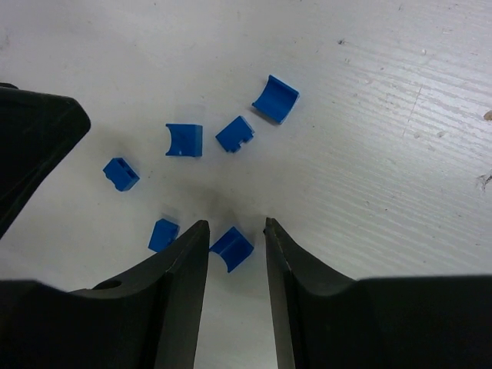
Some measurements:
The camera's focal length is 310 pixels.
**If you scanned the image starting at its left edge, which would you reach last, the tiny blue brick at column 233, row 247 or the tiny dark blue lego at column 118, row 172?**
the tiny blue brick

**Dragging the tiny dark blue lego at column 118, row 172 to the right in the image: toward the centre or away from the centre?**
toward the centre

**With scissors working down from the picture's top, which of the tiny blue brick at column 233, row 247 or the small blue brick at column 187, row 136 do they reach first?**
the small blue brick

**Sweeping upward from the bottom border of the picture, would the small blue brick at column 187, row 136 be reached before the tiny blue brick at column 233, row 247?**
no

